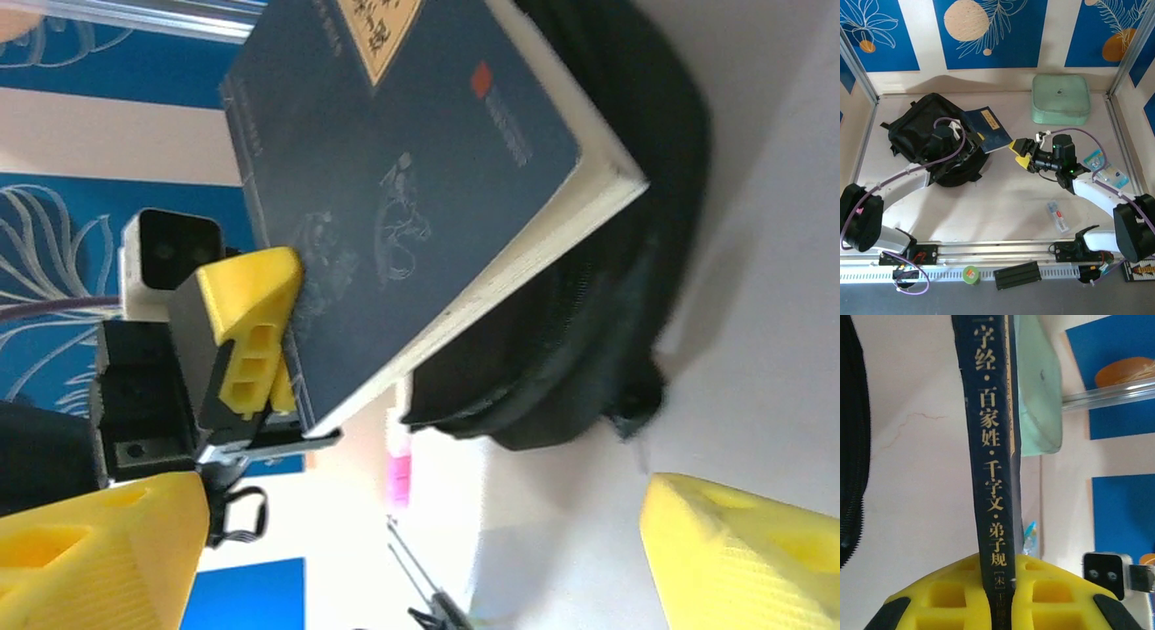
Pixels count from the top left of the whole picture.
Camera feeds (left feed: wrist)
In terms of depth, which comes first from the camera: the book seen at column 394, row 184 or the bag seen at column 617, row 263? The book.
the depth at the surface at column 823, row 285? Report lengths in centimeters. About 18.9 centimeters.
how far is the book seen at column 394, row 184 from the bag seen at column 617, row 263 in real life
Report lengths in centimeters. About 11.9 centimeters.
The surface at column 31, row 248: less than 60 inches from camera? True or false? True.
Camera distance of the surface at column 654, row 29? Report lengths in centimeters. About 25.8 centimeters.
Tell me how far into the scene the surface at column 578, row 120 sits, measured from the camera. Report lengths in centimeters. About 10.4 centimeters.
